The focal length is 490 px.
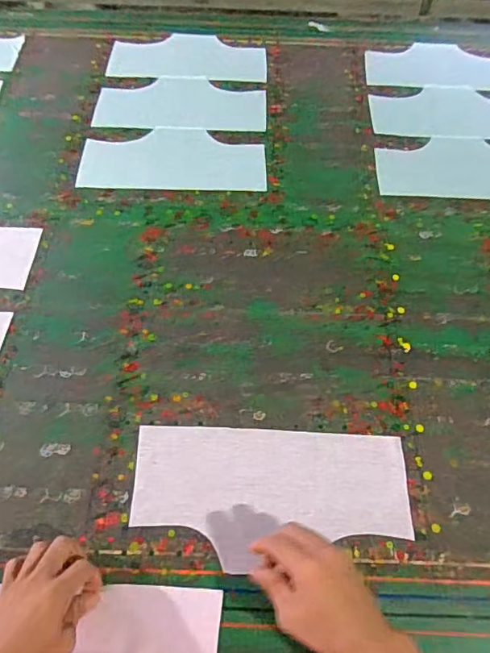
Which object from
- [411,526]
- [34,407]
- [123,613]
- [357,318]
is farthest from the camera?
[357,318]

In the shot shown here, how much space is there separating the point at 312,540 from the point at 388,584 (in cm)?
12.3

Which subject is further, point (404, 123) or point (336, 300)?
point (404, 123)

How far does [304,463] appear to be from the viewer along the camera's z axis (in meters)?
0.568

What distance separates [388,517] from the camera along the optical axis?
1.766 feet

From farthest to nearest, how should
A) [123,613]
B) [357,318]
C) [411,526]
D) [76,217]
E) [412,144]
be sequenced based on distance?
1. [412,144]
2. [76,217]
3. [357,318]
4. [411,526]
5. [123,613]

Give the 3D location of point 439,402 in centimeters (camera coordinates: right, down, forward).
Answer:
(24.3, 9.5, 61.2)

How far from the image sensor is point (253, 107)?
35.98 inches

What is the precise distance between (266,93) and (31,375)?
0.669 m

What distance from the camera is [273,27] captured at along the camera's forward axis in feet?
3.462

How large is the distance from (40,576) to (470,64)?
3.675 feet

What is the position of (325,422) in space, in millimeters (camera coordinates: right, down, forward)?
(98, 117, 600)

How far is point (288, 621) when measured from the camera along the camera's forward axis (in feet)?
1.396

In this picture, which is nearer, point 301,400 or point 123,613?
point 123,613

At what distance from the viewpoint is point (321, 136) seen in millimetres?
871

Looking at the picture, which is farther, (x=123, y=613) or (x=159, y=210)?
(x=159, y=210)

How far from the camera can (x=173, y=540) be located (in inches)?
20.68

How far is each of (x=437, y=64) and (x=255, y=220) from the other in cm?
55.4

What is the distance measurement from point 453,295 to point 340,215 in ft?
0.679

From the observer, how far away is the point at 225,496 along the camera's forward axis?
54.7 centimetres

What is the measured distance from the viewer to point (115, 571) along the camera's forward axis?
50.1 centimetres

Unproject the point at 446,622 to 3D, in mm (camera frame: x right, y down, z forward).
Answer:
(196, 289, 479)

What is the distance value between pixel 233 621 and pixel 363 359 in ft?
1.105
